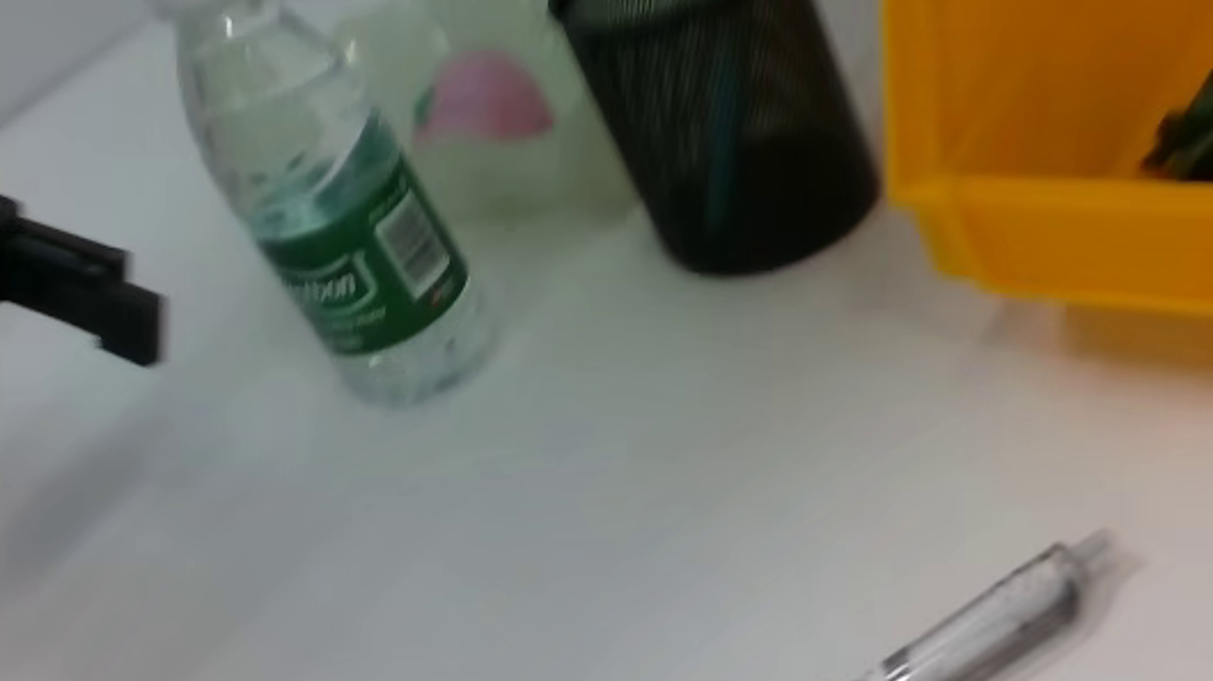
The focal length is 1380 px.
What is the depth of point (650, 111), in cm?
43.7
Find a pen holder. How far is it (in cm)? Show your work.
Location: (716, 83)
Edges: (611, 130), (830, 54)
Span in the image = √((830 - 611)² + (130 - 54)²) = 232 px
True span ≈ 7.3 cm
Depth = focal length · true span / span in the image = 1380 · 7.3 / 232 = 43.4 cm
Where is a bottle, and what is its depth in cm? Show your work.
Location: (299, 147)
Edges: (232, 205), (381, 120)
Span in the image = √((381 - 232)² + (205 - 120)²) = 172 px
True span ≈ 5.6 cm
Depth = focal length · true span / span in the image = 1380 · 5.6 / 172 = 44.9 cm
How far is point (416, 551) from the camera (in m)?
0.426
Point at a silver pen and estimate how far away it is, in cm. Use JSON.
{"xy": [1037, 601], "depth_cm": 31.4}
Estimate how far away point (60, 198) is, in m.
0.818
